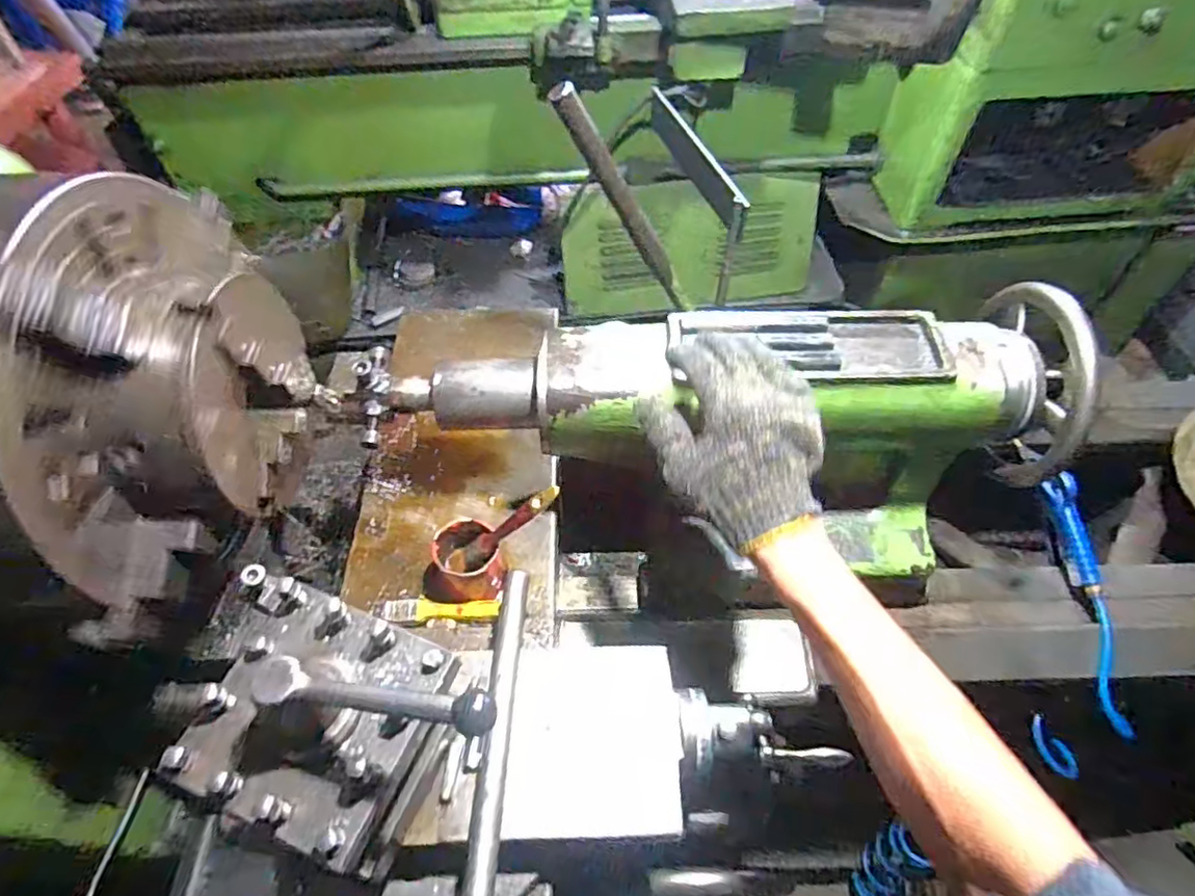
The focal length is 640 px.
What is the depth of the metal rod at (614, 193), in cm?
63.7
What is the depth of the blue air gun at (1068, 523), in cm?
73.8
